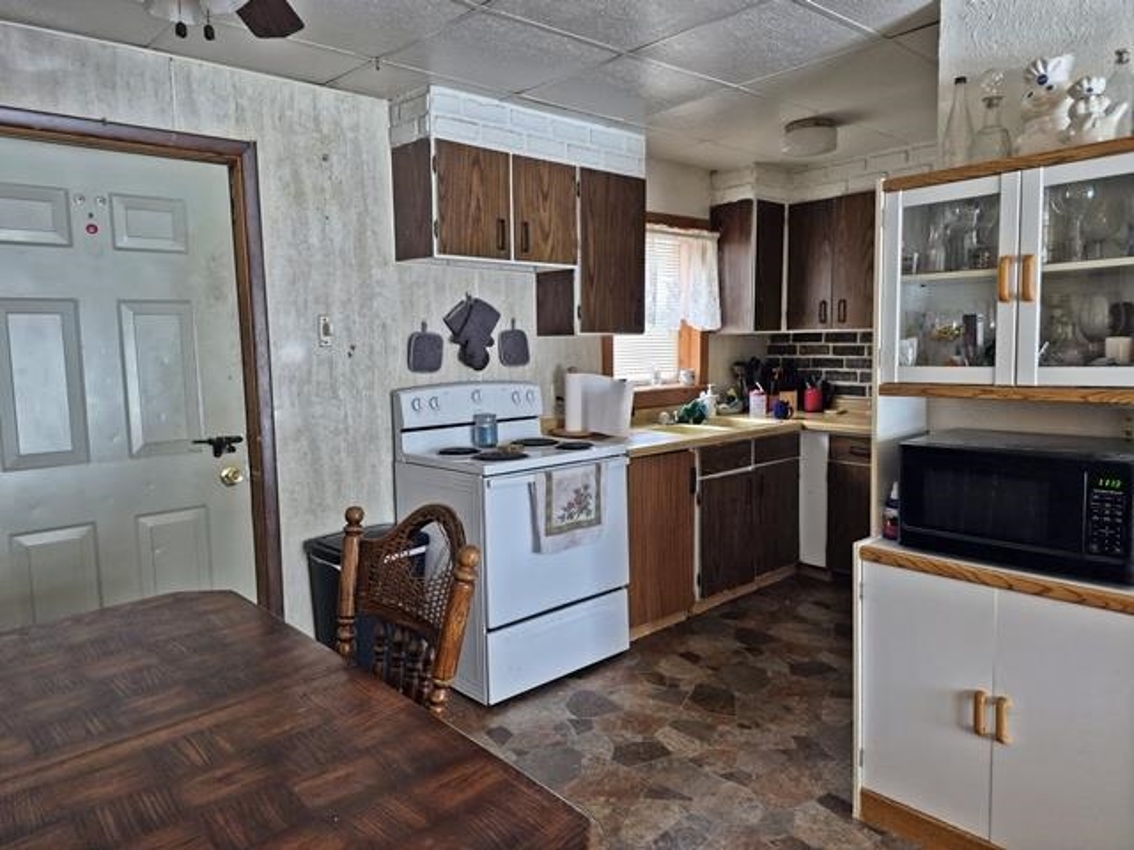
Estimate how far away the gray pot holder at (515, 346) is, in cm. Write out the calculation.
Edges: (511, 318), (515, 367)
Real span ≈ 23.3 cm
Apparent span = √((515 - 511)² + (367 - 318)²) = 49 px
Focal length ≈ 750 px
Distance = focal length · real span / apparent span = 750 · 23.3 / 49 = 356.6 cm
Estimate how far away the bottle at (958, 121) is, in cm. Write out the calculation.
Edges: (964, 75), (952, 167)
Real span ≈ 25.0 cm
Apparent span = √((964 - 952)² + (167 - 75)²) = 93 px
Distance = focal length · real span / apparent span = 750 · 25.0 / 93 = 201.6 cm
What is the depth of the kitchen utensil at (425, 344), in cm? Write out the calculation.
Edges: (423, 321), (423, 374)
Real span ≈ 23.4 cm
Apparent span = 374 - 321 = 53 px
Distance = focal length · real span / apparent span = 750 · 23.4 / 53 = 331.1 cm
